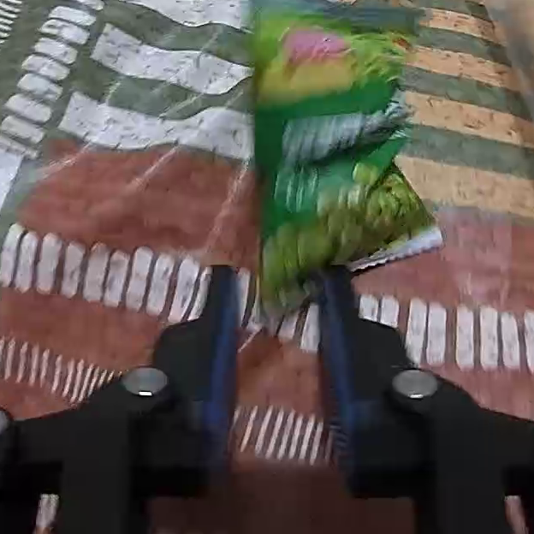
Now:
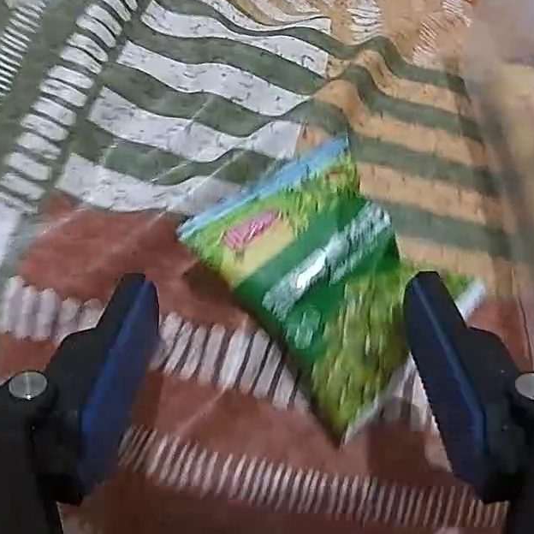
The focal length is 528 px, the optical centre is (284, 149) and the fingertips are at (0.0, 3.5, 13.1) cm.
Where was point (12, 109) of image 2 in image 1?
[11, 54]
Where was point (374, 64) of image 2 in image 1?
out of view
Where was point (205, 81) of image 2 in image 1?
[213, 13]
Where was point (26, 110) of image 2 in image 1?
[25, 53]
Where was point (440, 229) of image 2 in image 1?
[472, 153]
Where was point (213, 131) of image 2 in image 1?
[224, 62]
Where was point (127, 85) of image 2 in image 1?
[132, 21]
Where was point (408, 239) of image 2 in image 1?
[438, 164]
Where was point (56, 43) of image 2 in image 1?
out of view
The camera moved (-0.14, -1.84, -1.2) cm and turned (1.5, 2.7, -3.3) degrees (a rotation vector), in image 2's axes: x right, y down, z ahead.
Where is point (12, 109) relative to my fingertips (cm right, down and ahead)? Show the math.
Same point in image 1: (11, 54)
Lens distortion: too large to triangulate
Depth by eye ≈ 16.1 cm
Right of the camera ≈ -9.2 cm
Down from the camera ≈ -1.3 cm
Offset = (right, down, depth) − fingertips = (-9.2, -1.3, 16.1) − (0.0, 3.5, 13.1) = (-9.2, -4.8, 3.0) cm
Between the fingers? no
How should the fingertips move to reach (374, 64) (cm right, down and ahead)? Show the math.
Same point in image 1: out of view, so can't triangulate
Depth by eye ≈ 20.2 cm
Right of the camera = (x − centre x) × depth / focal length = (374 − 284) × 20.2 / 528 = 3.4 cm
Down from the camera = (y − centre y) × depth / focal length = (64 − 149) × 20.2 / 528 = -3.3 cm
Offset = (right, down, depth) − fingertips = (3.4, -3.3, 20.2) − (0.0, 3.5, 13.1) = (3.4, -6.8, 7.1) cm
Between the fingers? no
